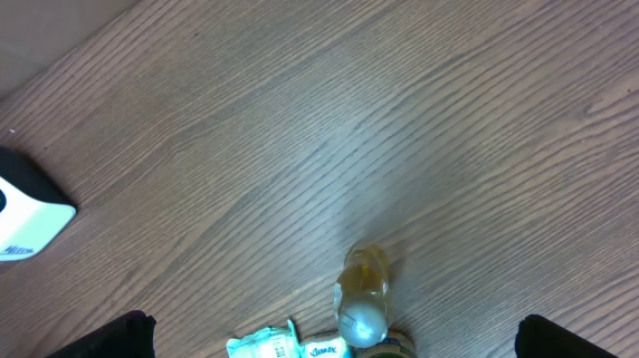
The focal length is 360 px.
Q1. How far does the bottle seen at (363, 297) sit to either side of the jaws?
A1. 0.012 metres right.

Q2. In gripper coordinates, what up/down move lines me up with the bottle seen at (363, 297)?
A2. 0.083 metres down.

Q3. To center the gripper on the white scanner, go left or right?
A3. Left.

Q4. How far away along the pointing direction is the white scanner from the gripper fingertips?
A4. Approximately 0.258 metres.

